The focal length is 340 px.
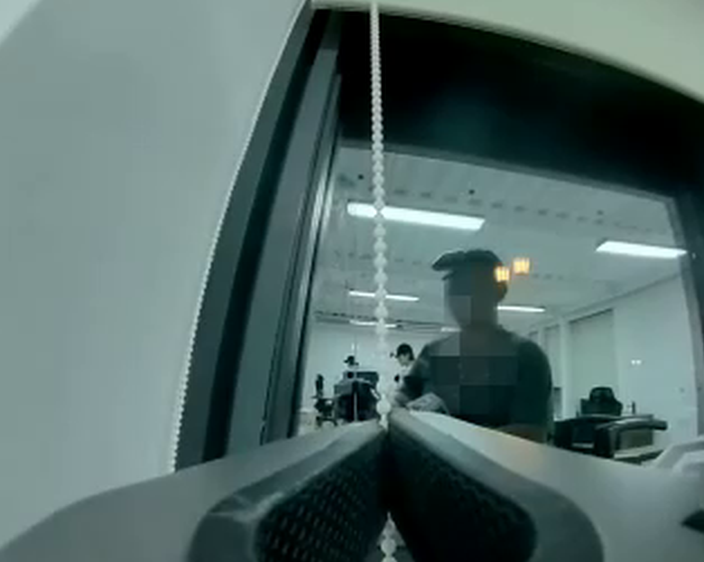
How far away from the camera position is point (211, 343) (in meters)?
0.288

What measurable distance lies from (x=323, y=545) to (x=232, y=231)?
0.287m

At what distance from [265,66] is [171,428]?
39.2cm

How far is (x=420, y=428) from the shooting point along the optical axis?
9.6cm

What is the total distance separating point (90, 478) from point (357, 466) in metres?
0.191

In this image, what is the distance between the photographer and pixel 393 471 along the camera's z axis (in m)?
0.101

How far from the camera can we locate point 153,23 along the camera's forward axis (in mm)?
163

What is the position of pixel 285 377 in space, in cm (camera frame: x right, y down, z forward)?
(-6.8, 9.9, 34.1)

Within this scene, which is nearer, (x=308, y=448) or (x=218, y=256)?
(x=308, y=448)

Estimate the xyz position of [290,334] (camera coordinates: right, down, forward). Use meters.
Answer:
(-0.064, 0.056, 0.347)

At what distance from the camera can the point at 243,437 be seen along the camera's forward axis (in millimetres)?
288

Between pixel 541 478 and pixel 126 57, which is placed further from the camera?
pixel 126 57

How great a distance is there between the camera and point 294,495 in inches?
2.58

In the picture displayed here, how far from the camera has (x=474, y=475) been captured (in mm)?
69

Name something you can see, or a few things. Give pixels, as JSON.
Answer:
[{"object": "chain", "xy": [377, 135]}]

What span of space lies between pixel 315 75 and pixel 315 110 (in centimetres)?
6.7

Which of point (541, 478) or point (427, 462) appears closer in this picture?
point (541, 478)

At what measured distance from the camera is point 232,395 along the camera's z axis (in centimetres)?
29.6
